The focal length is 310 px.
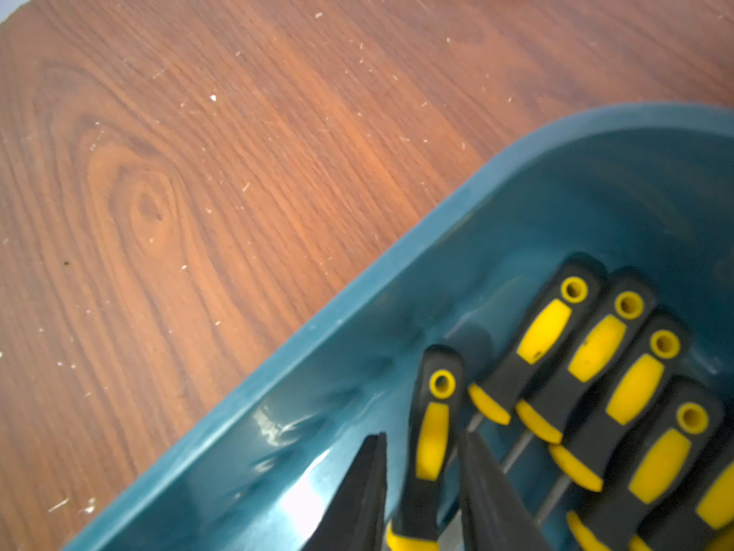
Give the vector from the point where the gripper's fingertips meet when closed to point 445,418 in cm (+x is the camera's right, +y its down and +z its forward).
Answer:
(1.2, -0.9, 0.1)

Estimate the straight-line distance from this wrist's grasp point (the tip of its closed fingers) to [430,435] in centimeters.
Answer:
0.8

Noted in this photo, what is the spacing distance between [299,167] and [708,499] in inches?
7.80

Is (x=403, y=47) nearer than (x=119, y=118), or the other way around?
(x=403, y=47)

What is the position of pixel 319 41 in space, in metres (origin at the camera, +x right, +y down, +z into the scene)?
(-0.027, -0.128, 0.187)

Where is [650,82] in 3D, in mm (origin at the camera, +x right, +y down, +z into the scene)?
(140, -89, 136)

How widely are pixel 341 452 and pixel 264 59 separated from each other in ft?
0.665

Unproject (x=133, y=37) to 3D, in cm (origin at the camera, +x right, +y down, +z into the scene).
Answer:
(-14.9, -14.4, 22.2)

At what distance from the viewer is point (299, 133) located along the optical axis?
0.571 feet

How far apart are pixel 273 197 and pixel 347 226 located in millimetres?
44

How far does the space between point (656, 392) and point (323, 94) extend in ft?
0.639

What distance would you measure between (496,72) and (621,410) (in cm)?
15.6

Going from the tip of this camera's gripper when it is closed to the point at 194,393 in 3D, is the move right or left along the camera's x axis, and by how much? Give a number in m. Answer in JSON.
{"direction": "left", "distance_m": 0.090}

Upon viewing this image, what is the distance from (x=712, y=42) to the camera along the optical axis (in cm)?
13.4

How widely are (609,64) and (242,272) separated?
209 millimetres

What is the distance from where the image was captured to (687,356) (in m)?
0.095

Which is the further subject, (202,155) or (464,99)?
(202,155)

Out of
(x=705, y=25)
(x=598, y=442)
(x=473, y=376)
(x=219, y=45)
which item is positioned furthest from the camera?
(x=219, y=45)

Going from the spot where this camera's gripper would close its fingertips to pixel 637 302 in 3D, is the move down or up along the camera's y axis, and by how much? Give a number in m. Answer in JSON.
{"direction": "up", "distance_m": 0.043}

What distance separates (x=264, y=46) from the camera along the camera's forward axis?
195mm

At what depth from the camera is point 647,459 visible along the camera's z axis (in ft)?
0.273

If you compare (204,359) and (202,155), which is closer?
(204,359)

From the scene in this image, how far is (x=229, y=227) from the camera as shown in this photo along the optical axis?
0.170 metres

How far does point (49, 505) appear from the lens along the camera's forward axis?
0.156m

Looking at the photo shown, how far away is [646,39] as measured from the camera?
142 mm

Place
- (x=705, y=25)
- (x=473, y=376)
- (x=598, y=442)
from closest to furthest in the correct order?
(x=598, y=442), (x=473, y=376), (x=705, y=25)

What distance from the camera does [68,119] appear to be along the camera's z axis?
215mm
